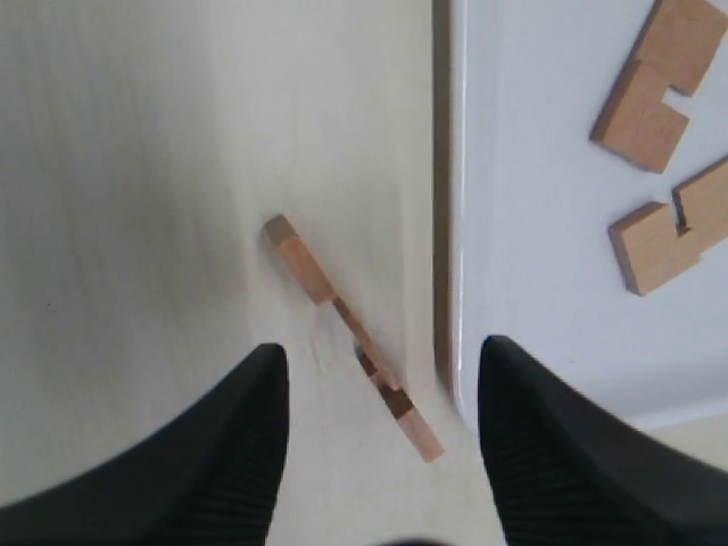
Need the closer of the white tray @ (535, 251) and point (61, 336) to the camera.
Options: the white tray @ (535, 251) | point (61, 336)
point (61, 336)
How far is the white tray @ (535, 251) to point (474, 380)?
Options: 44 mm | 97 mm
44 mm
checking depth order, point (718, 390) or point (240, 189) nearer the camera?
Options: point (240, 189) | point (718, 390)
point (240, 189)
I'm trying to figure out if point (474, 380) or point (125, 494) is closer to the camera. Which?
Options: point (125, 494) | point (474, 380)
point (125, 494)
